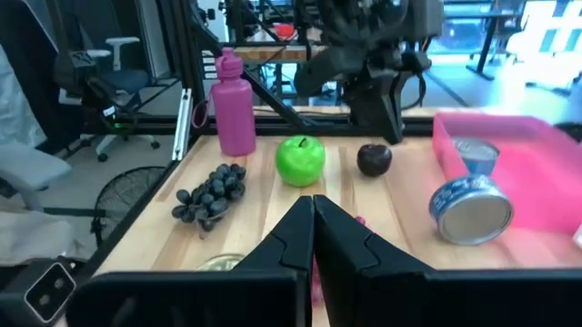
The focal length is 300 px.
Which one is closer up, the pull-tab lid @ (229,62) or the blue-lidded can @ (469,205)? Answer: blue-lidded can
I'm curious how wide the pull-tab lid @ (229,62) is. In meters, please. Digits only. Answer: 0.05
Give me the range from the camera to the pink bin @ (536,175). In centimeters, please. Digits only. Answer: 49
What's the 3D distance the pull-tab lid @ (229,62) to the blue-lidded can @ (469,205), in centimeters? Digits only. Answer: 41
